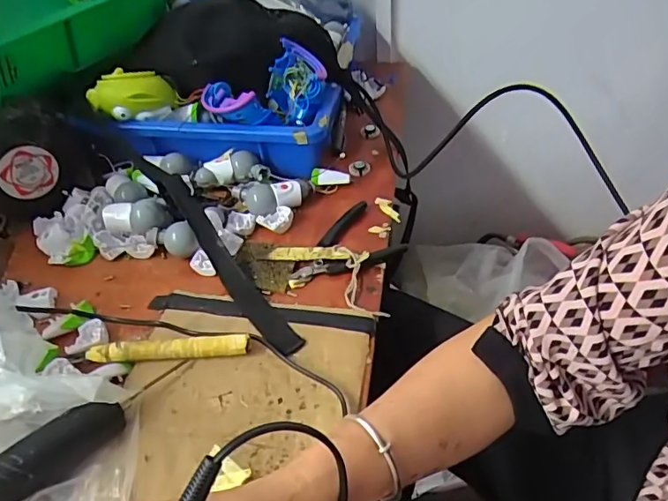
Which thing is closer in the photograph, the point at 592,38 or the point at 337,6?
the point at 337,6

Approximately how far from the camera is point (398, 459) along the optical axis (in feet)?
0.97

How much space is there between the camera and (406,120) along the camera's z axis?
0.83 meters

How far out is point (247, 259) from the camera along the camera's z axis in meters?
0.52

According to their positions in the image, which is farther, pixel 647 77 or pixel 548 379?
pixel 647 77

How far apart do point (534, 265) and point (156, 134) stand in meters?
0.57

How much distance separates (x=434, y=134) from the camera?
90.6 centimetres

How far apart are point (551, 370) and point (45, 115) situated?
53.1 cm

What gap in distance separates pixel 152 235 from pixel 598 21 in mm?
973

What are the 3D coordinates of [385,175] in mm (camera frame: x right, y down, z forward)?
(63, -92, 625)

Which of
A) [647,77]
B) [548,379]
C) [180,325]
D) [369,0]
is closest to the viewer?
[548,379]

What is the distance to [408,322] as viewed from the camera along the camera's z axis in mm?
550

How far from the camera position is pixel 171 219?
1.756ft

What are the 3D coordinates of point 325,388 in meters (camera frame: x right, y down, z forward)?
(-0.007, 0.108, 0.400)

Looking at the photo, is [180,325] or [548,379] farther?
[180,325]

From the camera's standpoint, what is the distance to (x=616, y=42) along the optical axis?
100.2 centimetres

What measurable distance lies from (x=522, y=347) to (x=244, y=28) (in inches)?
16.35

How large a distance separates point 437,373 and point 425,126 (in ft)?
2.05

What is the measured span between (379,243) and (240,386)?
209 millimetres

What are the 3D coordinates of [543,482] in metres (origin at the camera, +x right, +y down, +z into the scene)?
(0.242, 0.269, 0.583)

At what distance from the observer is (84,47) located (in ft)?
1.89

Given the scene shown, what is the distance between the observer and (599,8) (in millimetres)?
1005

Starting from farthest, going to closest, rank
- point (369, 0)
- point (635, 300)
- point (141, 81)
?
point (369, 0) → point (141, 81) → point (635, 300)
